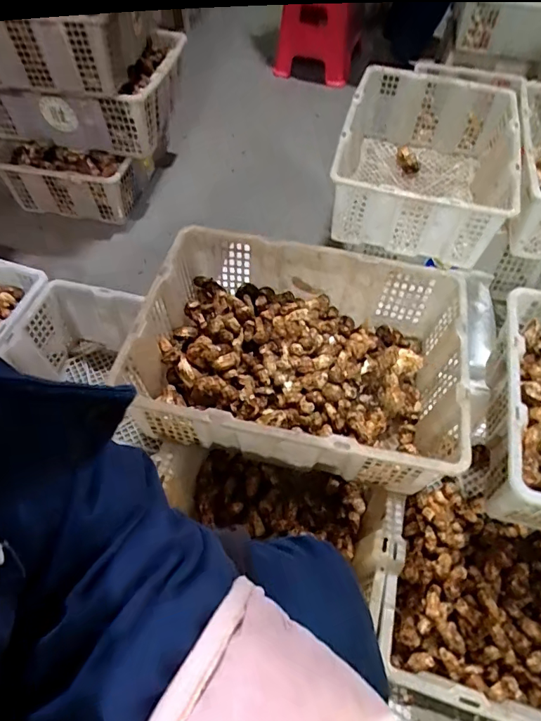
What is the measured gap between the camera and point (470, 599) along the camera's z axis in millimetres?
736

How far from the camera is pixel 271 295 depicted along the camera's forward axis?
0.84 metres

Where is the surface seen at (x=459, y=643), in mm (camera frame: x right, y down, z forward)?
(275, 412, 684)

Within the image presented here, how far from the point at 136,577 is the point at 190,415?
0.36 meters

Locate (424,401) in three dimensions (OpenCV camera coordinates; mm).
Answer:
(263, 70, 803)

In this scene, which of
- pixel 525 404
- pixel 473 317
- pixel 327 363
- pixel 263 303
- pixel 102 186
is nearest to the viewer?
pixel 525 404

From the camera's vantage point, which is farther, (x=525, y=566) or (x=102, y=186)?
(x=102, y=186)

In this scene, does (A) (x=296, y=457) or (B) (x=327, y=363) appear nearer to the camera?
(A) (x=296, y=457)

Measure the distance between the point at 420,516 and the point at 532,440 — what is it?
0.867ft

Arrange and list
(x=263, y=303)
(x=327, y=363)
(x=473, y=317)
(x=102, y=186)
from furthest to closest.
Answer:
1. (x=102, y=186)
2. (x=473, y=317)
3. (x=263, y=303)
4. (x=327, y=363)

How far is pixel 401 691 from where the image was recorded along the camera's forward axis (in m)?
0.72

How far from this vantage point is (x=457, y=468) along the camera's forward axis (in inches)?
22.77

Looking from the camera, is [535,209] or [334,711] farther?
[535,209]

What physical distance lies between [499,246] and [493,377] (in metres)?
0.41

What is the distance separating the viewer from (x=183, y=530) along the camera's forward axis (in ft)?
0.95

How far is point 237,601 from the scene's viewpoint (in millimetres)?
273

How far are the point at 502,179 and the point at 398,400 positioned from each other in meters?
0.52

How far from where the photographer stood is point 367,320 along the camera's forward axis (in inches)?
34.02

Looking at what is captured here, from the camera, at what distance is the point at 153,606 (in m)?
0.26

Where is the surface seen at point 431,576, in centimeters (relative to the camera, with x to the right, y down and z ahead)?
(25.4, 34.2, 74.3)

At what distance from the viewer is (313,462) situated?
0.69 metres

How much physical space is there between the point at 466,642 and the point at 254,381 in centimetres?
49.8

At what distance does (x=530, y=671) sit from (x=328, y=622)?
0.61 metres
